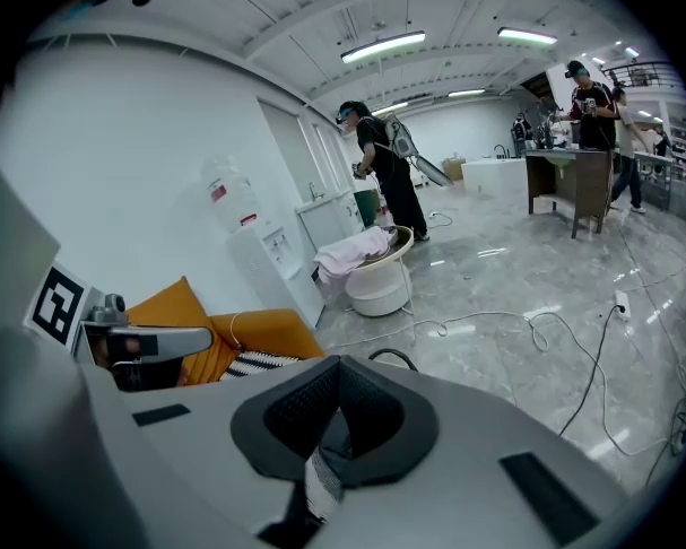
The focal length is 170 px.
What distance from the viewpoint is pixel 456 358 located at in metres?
0.663

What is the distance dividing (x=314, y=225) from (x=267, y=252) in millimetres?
1030

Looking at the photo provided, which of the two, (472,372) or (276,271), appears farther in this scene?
(276,271)

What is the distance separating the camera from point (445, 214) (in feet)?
7.430

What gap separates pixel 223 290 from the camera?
0.911m

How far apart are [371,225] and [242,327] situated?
274.4 centimetres

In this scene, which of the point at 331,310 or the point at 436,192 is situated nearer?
the point at 331,310

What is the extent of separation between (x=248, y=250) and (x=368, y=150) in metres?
1.281

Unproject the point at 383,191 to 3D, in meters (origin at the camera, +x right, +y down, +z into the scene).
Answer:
(0.414, -0.845, 1.615)

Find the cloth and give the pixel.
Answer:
[318,484]

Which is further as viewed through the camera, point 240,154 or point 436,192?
point 436,192

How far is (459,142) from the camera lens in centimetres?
355.7

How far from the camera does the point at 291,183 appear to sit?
180.5 centimetres

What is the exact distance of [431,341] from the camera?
0.796 m

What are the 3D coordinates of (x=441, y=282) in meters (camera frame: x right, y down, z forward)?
(0.710, 0.061, 1.136)

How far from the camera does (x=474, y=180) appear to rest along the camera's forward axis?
8.411ft

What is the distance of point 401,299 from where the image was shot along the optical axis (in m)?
1.002

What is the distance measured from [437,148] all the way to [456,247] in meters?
4.441
